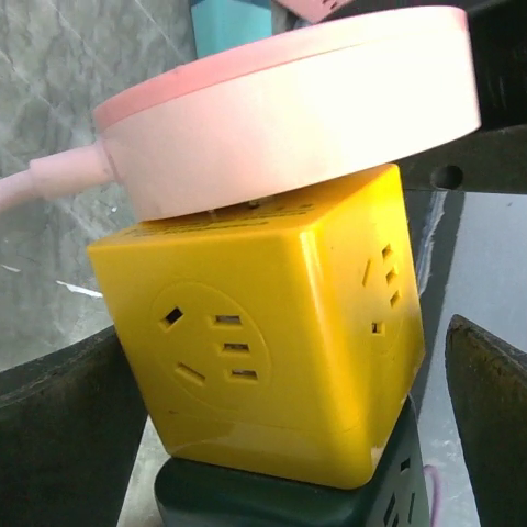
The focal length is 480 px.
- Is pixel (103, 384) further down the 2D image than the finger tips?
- Yes.
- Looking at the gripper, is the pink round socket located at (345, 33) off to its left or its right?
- Right.
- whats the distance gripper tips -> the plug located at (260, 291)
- 6.5 cm.
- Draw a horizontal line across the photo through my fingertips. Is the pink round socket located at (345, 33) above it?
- Yes.
